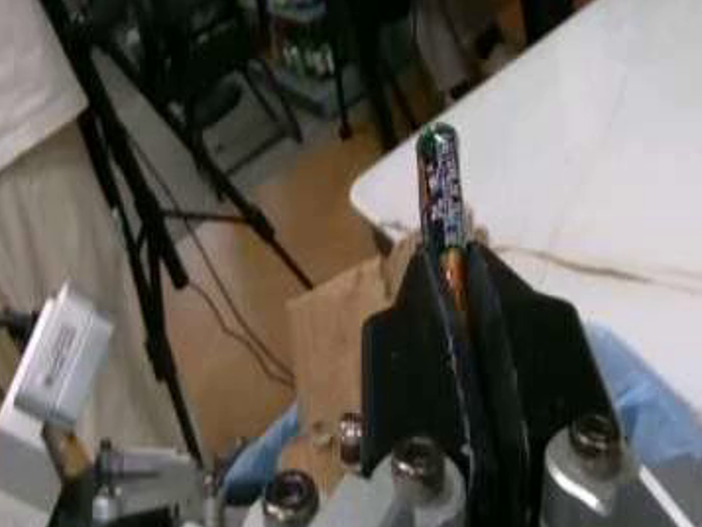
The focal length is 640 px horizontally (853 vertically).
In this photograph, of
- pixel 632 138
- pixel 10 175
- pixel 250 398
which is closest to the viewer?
pixel 632 138

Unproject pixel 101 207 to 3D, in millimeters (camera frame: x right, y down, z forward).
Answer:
(-429, -72, 1120)

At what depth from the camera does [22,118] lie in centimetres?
100.9

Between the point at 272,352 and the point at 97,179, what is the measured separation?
879 mm

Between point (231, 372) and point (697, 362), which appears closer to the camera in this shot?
point (697, 362)

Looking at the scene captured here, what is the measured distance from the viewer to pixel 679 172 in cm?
43.9

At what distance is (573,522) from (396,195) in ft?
1.59

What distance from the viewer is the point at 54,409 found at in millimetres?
268

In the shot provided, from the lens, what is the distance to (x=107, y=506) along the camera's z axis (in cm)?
26.5

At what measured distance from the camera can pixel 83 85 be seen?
3.649ft

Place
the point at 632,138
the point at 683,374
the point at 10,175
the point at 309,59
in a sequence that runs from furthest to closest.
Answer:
the point at 309,59 → the point at 10,175 → the point at 632,138 → the point at 683,374

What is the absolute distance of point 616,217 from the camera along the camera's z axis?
1.425 ft

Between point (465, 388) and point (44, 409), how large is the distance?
221 millimetres

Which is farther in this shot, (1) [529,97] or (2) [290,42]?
(2) [290,42]

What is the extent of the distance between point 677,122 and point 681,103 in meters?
0.02

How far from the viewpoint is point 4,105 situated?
1.00m

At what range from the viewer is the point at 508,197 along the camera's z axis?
1.646 ft

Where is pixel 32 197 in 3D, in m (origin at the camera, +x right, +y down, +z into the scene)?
(-0.503, -0.078, 1.032)

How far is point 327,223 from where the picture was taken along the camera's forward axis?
2.31 meters

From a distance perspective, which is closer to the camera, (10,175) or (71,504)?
(71,504)

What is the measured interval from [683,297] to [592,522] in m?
0.33

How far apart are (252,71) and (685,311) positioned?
307.5 cm

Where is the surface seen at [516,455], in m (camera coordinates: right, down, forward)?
(0.024, 0.021, 0.092)
